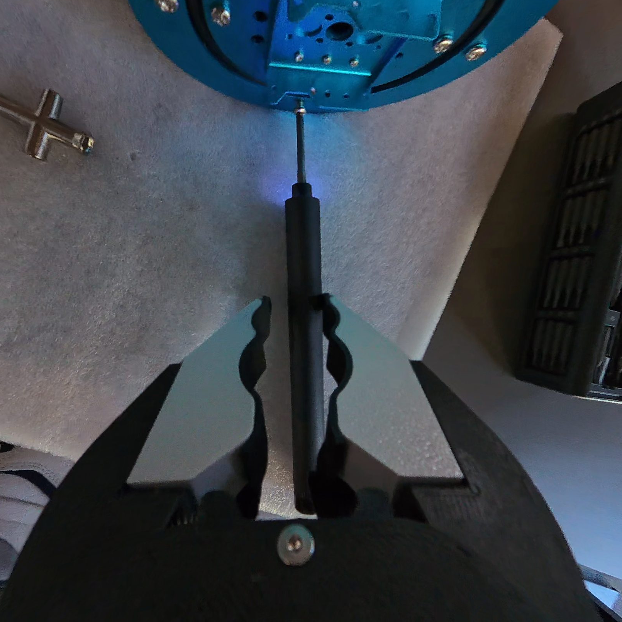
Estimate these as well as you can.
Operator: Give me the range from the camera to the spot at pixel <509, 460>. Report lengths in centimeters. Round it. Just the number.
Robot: 7
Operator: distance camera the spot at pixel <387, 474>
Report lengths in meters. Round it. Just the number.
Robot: 0.06
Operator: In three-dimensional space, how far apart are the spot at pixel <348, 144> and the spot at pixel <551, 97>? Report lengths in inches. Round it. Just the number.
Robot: 5
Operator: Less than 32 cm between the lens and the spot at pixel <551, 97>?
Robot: yes
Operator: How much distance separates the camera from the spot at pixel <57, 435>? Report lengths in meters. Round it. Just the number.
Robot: 0.13
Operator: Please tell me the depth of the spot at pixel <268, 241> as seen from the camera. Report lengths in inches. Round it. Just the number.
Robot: 6
